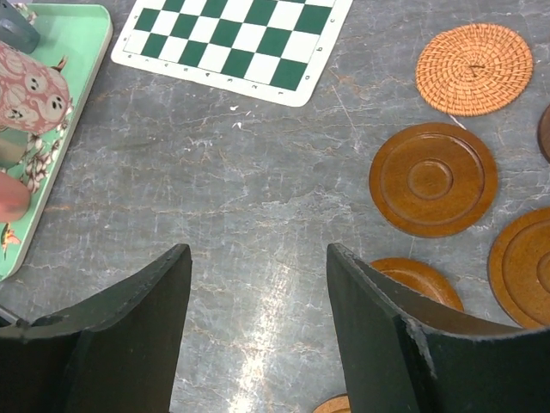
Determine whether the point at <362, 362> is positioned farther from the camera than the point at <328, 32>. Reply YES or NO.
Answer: NO
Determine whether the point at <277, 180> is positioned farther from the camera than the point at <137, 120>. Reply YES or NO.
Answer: NO
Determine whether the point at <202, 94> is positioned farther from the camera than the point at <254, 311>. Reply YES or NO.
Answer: YES
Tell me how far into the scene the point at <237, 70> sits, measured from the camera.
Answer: 463 mm
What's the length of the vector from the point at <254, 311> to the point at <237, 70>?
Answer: 291 mm
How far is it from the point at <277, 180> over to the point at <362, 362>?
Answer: 320 mm
